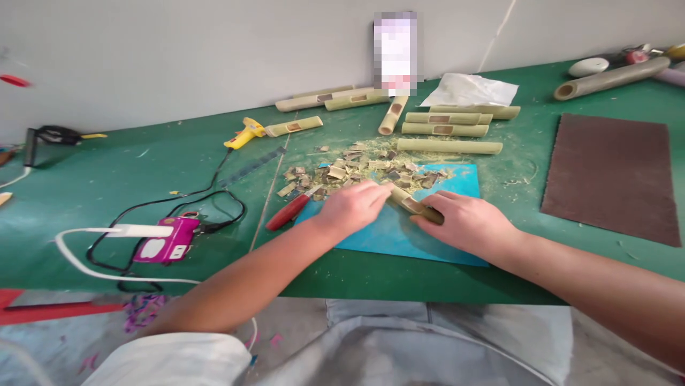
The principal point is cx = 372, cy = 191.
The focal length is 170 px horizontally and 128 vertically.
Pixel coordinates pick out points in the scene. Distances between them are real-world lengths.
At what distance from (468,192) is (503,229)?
0.106m

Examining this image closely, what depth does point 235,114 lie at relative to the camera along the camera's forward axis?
1.736ft

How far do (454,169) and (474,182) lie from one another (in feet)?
0.146

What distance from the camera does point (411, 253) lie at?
249 mm

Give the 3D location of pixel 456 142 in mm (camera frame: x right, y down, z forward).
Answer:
(147, -114, 306)

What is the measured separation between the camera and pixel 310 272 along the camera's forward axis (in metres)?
0.262

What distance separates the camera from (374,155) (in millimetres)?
353

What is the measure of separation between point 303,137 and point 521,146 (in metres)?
0.454

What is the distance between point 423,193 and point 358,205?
0.428 feet

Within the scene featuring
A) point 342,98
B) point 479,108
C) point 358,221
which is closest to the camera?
point 358,221

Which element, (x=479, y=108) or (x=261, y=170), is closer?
(x=479, y=108)

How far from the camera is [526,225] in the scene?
247 millimetres

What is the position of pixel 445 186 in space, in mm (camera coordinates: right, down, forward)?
(123, -13, 294)

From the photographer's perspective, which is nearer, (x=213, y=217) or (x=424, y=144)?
(x=424, y=144)

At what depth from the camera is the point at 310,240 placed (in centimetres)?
22.9

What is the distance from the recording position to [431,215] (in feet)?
0.801

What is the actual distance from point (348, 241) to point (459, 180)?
0.226m

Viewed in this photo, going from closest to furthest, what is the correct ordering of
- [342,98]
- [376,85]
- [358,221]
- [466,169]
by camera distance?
[358,221]
[466,169]
[376,85]
[342,98]

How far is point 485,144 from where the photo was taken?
294mm

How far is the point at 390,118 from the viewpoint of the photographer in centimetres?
37.1

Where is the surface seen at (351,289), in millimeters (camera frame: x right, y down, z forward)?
(-29, 181, 244)

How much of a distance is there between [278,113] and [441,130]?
17.72 inches

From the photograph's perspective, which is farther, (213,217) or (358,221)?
(213,217)
